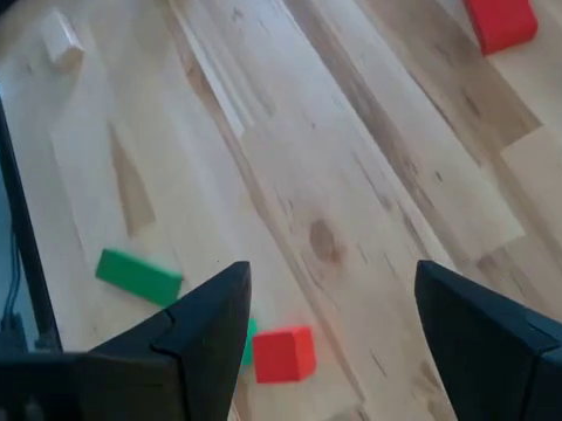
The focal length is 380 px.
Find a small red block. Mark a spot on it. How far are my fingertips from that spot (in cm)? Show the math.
Where the fingertips would meet: pixel (338, 276), depth ≈ 10.9 cm
Small red block: pixel (285, 353), depth ≈ 22.6 cm
Forward = object depth - fingertip depth = 22.6 - 10.9 = 11.7 cm
Right of the fingertips ≈ -2.0 cm
Down from the fingertips ≈ 6.6 cm
Distance = √(forward² + right² + down²) = √(11.7² + (-2.0)² + 6.6²) = 13.6 cm
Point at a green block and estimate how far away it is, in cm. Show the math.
Pixel: (138, 275)
Opposite edges: (132, 293), (145, 260)
Apparent size = √((145 - 132)² + (293 - 260)²) = 35 px
Real size ≈ 2.7 cm
Distance from the camera = focal length · real size / apparent size = 380 · 2.7 / 35 = 29.3 cm
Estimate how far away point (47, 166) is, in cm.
37.5
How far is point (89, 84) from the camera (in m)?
0.38
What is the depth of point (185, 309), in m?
0.07
